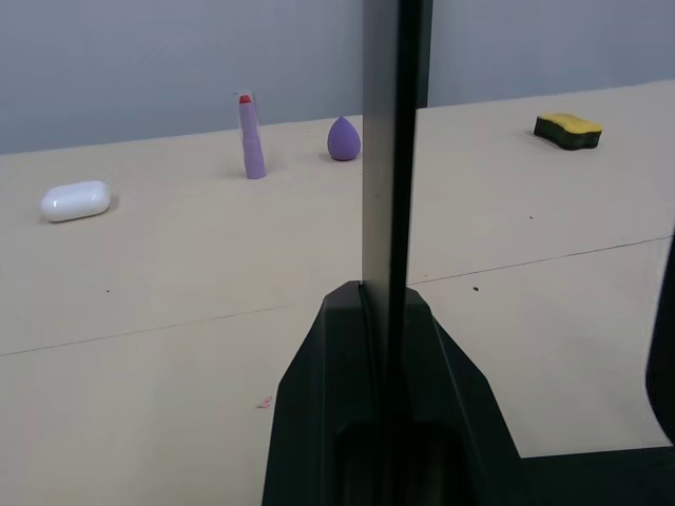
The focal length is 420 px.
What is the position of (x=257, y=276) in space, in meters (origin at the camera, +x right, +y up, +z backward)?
(-0.045, -0.013, -0.260)

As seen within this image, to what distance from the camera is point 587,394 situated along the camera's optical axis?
16.9 cm

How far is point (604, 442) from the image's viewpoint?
0.151m

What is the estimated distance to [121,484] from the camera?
5.87 inches

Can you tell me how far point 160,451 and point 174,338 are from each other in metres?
0.066

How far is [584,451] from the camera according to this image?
0.481ft

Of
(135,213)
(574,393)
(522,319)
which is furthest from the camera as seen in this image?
(135,213)

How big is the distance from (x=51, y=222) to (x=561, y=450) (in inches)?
15.30

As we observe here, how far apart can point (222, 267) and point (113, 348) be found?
3.24 inches

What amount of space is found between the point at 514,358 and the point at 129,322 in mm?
198

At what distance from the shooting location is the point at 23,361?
0.684ft

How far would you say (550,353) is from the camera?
19.0 cm

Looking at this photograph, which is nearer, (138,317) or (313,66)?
(138,317)

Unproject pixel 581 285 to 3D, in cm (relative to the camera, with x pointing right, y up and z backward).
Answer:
(14.2, -1.7, -23.2)

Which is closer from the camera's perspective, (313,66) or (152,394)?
(152,394)

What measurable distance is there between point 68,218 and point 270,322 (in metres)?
0.239

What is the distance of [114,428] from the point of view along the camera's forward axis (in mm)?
170

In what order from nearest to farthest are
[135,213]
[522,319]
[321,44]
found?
[522,319], [135,213], [321,44]

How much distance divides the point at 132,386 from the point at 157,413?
2.3cm

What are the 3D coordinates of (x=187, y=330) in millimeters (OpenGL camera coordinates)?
(-75, -40, -220)

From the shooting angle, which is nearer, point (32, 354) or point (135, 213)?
point (32, 354)

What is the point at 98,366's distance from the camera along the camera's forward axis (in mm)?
201

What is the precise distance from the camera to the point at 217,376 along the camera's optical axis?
0.191m
